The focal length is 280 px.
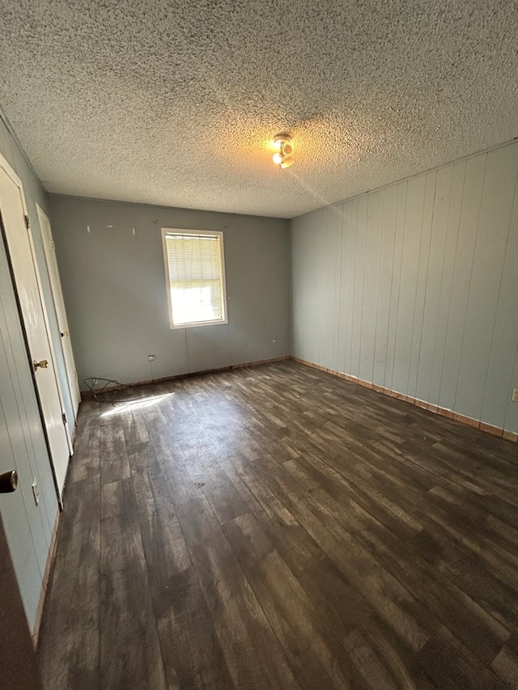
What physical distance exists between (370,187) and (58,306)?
145 inches

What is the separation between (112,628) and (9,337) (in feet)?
4.49

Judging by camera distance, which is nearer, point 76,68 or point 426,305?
point 76,68

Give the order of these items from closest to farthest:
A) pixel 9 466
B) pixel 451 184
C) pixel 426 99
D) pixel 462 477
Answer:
pixel 9 466, pixel 426 99, pixel 462 477, pixel 451 184

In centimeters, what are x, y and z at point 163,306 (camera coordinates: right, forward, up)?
(-137, 400, 56)

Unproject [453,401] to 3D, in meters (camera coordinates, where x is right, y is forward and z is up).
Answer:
(1.98, 2.82, -0.58)

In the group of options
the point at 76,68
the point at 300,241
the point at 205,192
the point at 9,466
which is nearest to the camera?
the point at 9,466

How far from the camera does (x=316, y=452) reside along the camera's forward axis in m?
2.31

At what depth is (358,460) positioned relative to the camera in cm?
219

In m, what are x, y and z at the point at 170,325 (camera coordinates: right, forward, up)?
(-1.31, 4.09, 0.29)

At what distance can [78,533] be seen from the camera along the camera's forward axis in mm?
1613

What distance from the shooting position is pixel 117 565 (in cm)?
142

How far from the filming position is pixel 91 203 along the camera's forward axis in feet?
11.2

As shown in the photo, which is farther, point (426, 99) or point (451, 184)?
point (451, 184)

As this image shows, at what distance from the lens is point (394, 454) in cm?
226

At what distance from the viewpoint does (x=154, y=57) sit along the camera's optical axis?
4.24 ft

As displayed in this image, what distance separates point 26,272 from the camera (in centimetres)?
180

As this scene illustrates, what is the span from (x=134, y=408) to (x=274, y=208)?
3.31 meters

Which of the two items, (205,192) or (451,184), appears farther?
(205,192)

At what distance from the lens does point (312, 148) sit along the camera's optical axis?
222cm

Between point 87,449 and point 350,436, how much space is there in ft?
7.74

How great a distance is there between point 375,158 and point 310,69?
52.2 inches

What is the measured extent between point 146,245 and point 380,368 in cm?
351
